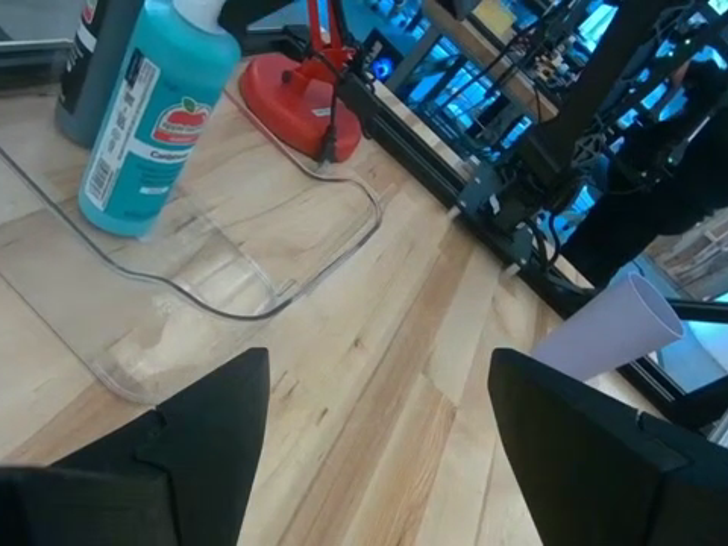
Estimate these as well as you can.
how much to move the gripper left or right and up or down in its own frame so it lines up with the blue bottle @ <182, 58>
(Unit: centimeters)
8.8 centimeters left / 7.4 centimeters up
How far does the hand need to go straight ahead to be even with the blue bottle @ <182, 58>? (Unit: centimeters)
about 15.5 centimeters
